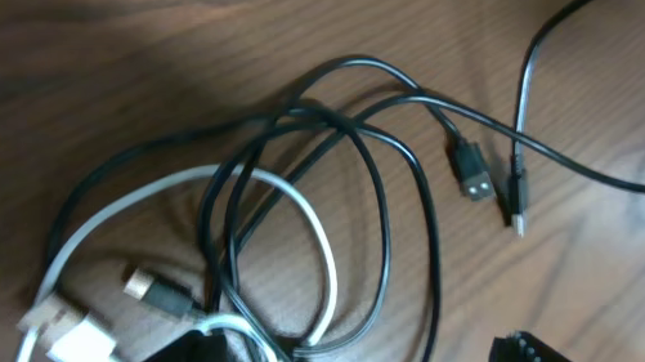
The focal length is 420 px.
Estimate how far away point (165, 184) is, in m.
0.15
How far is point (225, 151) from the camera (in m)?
0.16
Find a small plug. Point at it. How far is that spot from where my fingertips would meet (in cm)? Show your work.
Where the fingertips would meet: at (355, 356), depth ≈ 9.5 cm
Small plug: at (469, 164), depth ≈ 20.5 cm
Forward = object depth - fingertip depth = 20.5 - 9.5 = 11.0 cm
Right of the fingertips ≈ 5.4 cm
Down from the fingertips ≈ -5.5 cm
Straight-line distance = √(forward² + right² + down²) = √(11.0² + 5.4² + (-5.5)²) = 13.4 cm
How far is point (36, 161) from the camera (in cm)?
13.5
